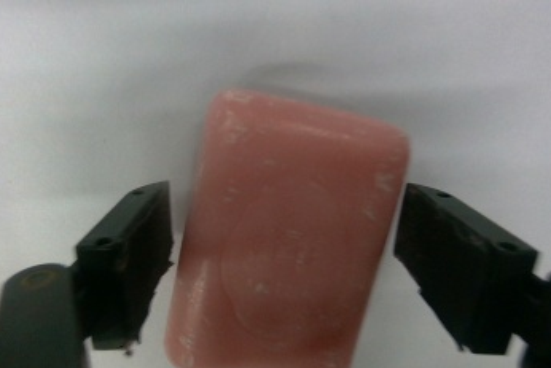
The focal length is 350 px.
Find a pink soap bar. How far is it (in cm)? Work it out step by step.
Position in the image: (303, 164)
Opposite edges: (187, 225), (376, 263)
Size in pixels = sqrt((376 - 187)^2 + (263 - 225)^2) = 193 px
True size: about 5.1 cm
Distance = focal length * true size / size in pixels = 350 * 5.1 / 193 = 9.2 cm
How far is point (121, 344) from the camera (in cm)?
6.8
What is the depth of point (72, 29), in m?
0.10
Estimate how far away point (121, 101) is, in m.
0.11
